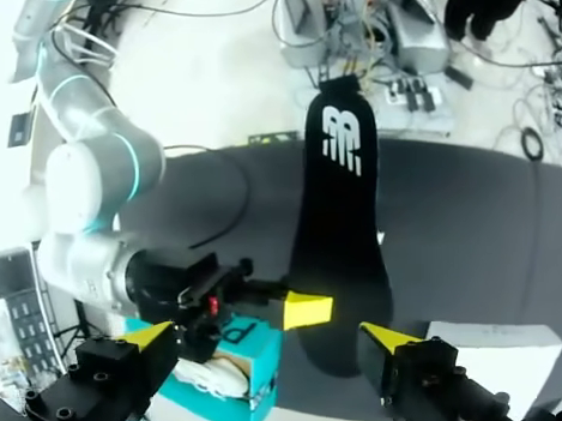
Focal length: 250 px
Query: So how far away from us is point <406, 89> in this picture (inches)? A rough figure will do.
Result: Approximately 38 in.
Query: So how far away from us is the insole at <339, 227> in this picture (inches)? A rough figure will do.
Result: Approximately 7 in.
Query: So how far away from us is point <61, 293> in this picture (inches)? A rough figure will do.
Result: Approximately 79 in.
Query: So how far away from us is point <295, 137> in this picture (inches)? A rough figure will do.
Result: Approximately 51 in.
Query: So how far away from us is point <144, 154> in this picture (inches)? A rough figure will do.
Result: Approximately 12 in.
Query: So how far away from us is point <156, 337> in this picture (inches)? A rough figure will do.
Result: Approximately 3 in.
